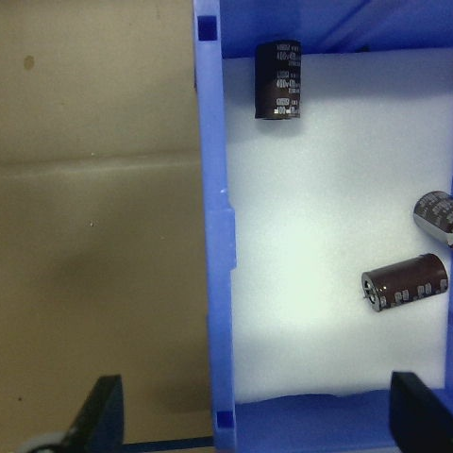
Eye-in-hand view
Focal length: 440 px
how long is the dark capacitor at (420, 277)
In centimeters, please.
6 centimeters or so.
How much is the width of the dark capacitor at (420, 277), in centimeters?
It's about 3 centimeters across.
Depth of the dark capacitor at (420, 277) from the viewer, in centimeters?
It's about 30 centimeters away.
